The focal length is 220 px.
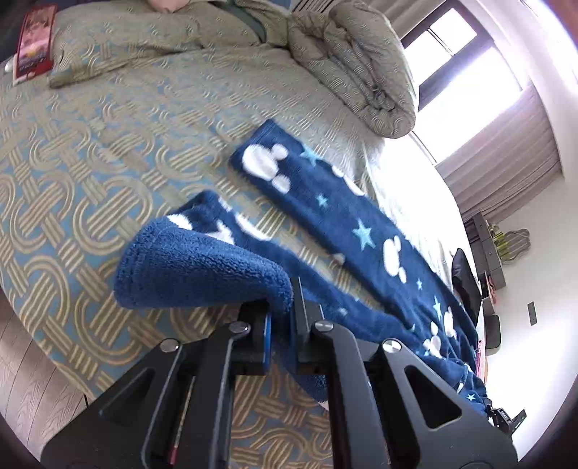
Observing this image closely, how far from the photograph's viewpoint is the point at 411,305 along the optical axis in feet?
1.079

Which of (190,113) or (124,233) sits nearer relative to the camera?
(124,233)

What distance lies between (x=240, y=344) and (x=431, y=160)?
283.3 cm

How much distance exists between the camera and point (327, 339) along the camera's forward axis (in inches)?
2.81

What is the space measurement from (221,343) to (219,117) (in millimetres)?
340

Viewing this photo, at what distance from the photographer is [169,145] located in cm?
23.7

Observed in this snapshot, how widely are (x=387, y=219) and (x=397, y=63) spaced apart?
644 millimetres

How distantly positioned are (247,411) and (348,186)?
0.380 m

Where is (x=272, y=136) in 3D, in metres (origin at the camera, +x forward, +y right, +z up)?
(0.335, -0.011, 0.146)

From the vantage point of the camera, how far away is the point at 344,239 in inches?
12.17

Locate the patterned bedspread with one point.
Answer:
(90, 162)

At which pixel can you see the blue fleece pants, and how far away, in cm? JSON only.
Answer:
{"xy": [343, 217], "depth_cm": 33.7}

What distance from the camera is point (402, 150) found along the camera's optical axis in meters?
0.924

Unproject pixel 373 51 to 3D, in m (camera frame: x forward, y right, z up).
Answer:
(0.574, 0.348, 0.659)

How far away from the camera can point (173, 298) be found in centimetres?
10.1

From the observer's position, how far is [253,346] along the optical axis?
2.84 inches

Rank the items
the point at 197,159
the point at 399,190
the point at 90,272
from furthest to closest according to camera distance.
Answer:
the point at 399,190
the point at 197,159
the point at 90,272

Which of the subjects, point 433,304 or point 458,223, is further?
point 458,223

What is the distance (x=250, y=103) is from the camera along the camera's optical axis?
38.7 cm
